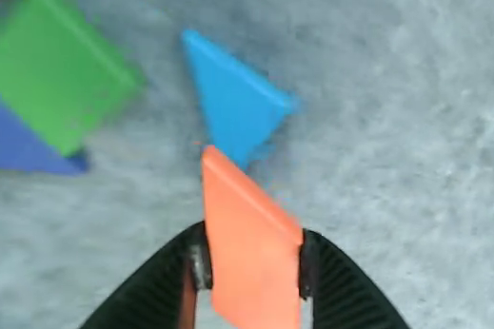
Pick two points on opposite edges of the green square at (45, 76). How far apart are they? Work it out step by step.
Physical span ≈ 3.5 cm
Edges: (12, 110), (94, 28)
Span in pixels = √((94 − 12)² + (110 − 28)²) = 116 px
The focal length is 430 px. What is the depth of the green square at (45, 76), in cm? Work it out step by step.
Distance = focal length × physical span ÷ span in pixels = 430 × 3.5 ÷ 116 = 13.0 cm
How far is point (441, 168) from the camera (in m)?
0.135
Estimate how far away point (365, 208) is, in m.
0.144
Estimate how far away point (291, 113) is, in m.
0.130
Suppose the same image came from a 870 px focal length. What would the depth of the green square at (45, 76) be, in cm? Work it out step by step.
Distance = focal length × physical span ÷ span in pixels = 870 × 3.5 ÷ 116 = 26.2 cm
